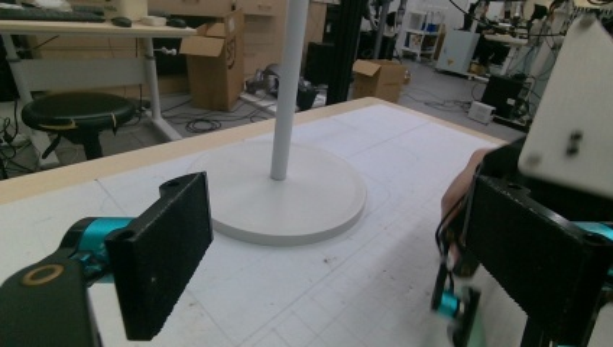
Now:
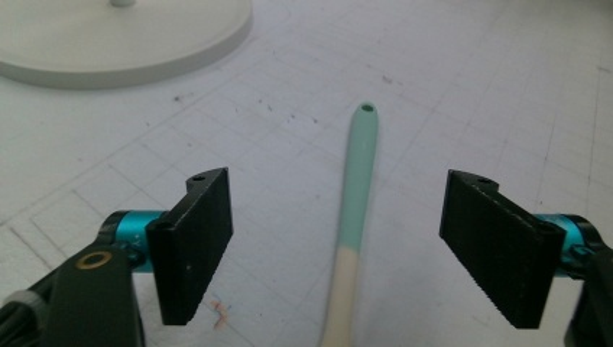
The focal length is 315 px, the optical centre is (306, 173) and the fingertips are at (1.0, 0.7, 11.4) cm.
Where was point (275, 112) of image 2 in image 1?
[397, 281]
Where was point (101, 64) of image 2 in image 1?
[276, 228]
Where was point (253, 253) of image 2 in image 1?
out of view
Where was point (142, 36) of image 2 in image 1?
[296, 207]
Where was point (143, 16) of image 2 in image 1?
[293, 189]
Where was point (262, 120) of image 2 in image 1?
[389, 288]
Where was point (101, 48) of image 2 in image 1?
[272, 214]
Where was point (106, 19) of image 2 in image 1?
[269, 189]
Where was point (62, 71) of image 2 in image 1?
[253, 231]
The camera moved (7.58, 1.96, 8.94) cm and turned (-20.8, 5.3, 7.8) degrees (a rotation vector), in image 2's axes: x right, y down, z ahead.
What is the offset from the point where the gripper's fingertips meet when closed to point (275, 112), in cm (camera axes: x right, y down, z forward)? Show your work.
Match in image 1: (397, 281)
Lens distortion: small
With the camera's turn undone = (397, 281) rotated by (20.8, -5.3, -7.8) degrees = (368, 152)
Shift in x = 368 - 275 = 93 px
Pixels from centre = 368 - 306 = 62 px
Depth = (focal length * move right - pixels from centre * move ahead) / shift = (315 * 7.58 - 62 * 8.94) / 93 = (2387.7 - 554.28) / 93 = 1833.42 / 93 = 19.7 cm
Right of the camera = (x - centre x) * depth / focal length = (275 - 306) * 19.7 / 315 = -1.9 cm
Down from the camera = (y - centre y) * depth / focal length = (112 - 173) * 19.7 / 315 = -3.8 cm
From the fingertips = (right, down, depth) - fingertips = (-1.9, -3.8, 19.7) - (1.0, 0.7, 11.4) = (-2.9, -4.5, 8.3) cm
Is that point where the fingertips would close? no
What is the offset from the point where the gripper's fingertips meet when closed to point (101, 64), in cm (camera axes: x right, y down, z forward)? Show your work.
Match in image 1: (276, 228)
Lens distortion: small
With the camera's turn undone = (276, 228) rotated by (20.8, -5.3, -7.8) degrees = (246, 118)
Shift in x = 246 - 101 = 145 px
Pixels from centre = 246 - 306 = -60 px
Depth = (focal length * move right - pixels from centre * move ahead) / shift = (315 * 7.58 - (-60) * 8.94) / 145 = (2387.7 - (-536.4)) / 145 = 2924.1 / 145 = 20.2 cm
Right of the camera ~ -13.3 cm
Down from the camera ~ -7.1 cm
From the fingertips = (right, down, depth) - fingertips = (-13.3, -7.1, 20.2) - (1.0, 0.7, 11.4) = (-14.3, -7.8, 8.8) cm
Is that point where the fingertips would close? no
